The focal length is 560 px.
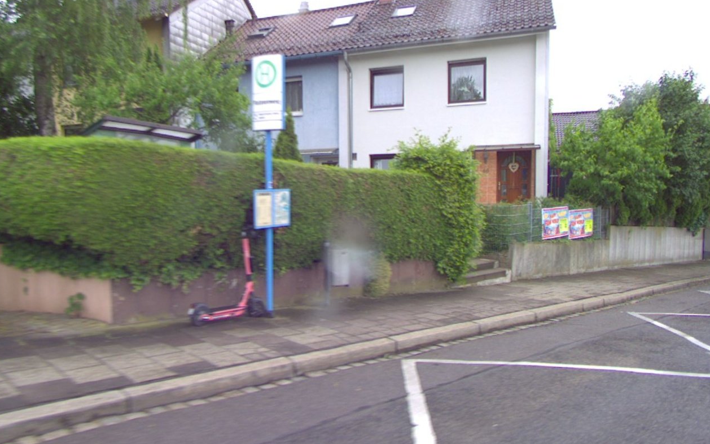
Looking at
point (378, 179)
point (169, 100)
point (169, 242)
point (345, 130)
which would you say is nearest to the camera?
point (169, 242)

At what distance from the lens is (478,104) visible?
1781 centimetres

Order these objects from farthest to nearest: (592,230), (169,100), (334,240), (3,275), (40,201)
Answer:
(592,230) > (169,100) > (334,240) > (3,275) > (40,201)

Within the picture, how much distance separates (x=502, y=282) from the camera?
478 inches

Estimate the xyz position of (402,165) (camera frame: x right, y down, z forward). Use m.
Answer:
(0.86, -1.03, 10.82)

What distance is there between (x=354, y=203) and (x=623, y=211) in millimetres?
11502

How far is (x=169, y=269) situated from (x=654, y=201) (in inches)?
652

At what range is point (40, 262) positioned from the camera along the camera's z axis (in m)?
6.61

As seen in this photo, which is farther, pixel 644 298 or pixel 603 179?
pixel 603 179

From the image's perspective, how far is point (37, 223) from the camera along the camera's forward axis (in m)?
5.81

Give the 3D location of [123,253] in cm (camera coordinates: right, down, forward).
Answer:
(-259, 33, 598)

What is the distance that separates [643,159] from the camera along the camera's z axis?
16.5 m

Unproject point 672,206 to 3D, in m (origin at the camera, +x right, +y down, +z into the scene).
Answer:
(10.03, -0.50, 19.57)

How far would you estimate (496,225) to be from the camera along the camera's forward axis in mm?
13132

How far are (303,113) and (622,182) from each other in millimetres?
9758

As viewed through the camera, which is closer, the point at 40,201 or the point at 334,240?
the point at 40,201

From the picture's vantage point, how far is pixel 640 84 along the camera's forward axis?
18989 mm

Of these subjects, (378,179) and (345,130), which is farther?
(345,130)

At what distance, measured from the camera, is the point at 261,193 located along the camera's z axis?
694 centimetres

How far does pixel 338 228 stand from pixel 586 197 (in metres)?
10.1

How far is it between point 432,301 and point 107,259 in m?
5.14

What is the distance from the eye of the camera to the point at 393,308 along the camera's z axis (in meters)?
8.29

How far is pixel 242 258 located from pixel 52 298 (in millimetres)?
2460
